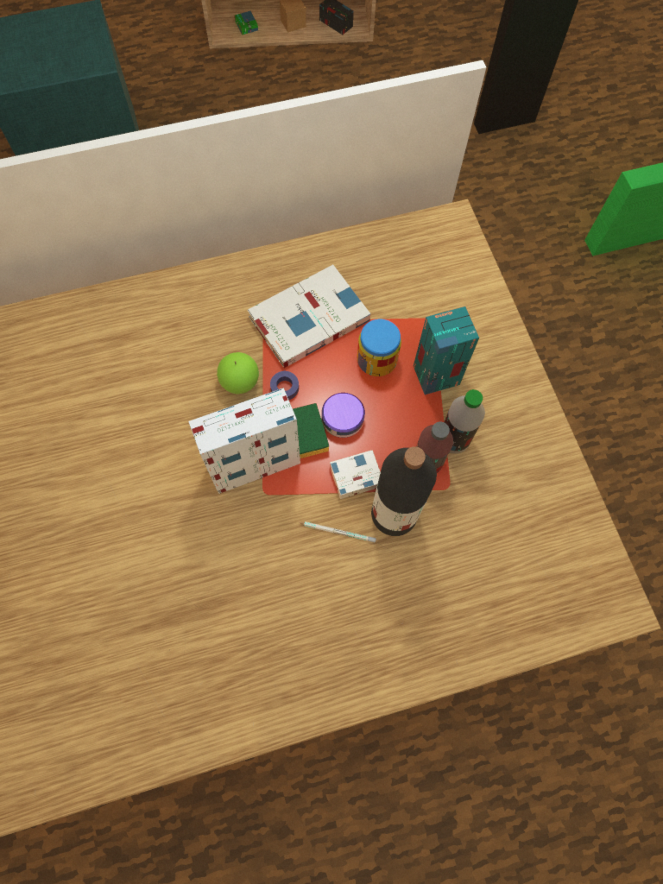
The range from the camera to the bottle at (436, 443) is 1.2 metres.
The distance between the camera and the box at (445, 350) comes out to 1.2 metres.
The z-distance from the camera to the can at (343, 414) is 1.3 metres.
The z-distance from the camera to the point at (601, 874) is 1.8 metres.
The camera's distance to the point at (338, 295) is greater than its distance to the point at (325, 693) by 0.3 metres.
The point at (485, 512) sits 1.3 metres from the camera.
The straight-line distance between the bottle at (436, 443) and the can at (343, 414) is 0.2 metres.
The point at (224, 401) sits 1.4 metres from the camera.
